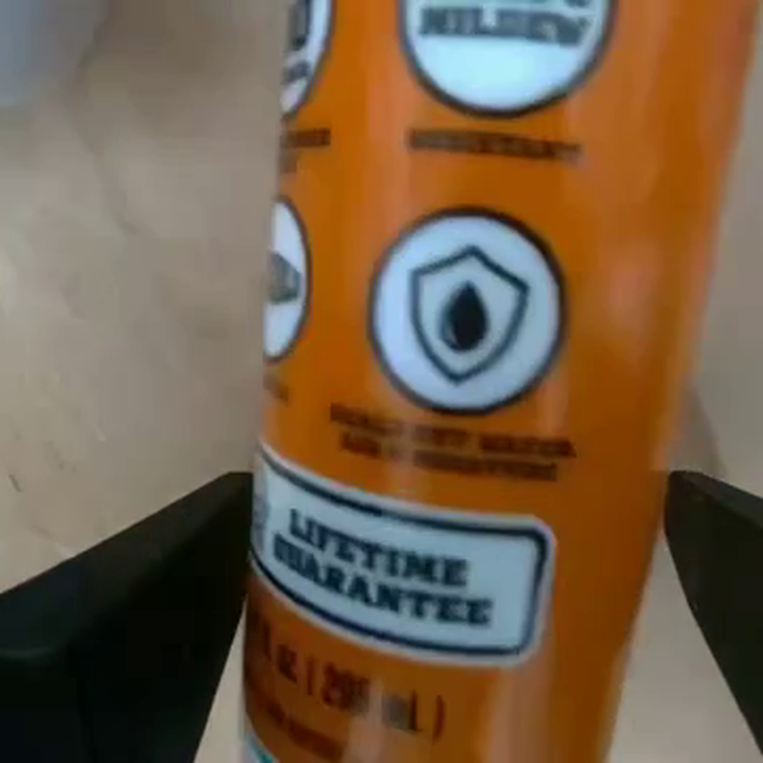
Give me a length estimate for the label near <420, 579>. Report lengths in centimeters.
about 3 centimeters
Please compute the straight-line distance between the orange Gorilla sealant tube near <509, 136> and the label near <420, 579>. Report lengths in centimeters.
about 4 centimeters
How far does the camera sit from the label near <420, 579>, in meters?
about 0.07 meters
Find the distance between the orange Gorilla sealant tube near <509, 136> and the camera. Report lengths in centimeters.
about 6 centimeters
